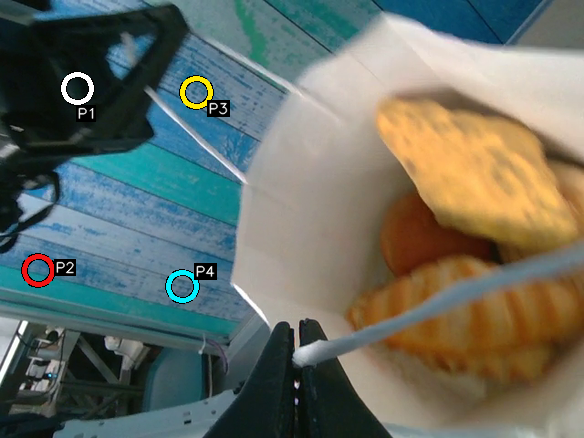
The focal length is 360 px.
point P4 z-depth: 0.704 meters
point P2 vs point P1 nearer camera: point P1
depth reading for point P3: 0.487 meters
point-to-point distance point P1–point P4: 0.560 meters
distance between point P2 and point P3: 0.421 meters
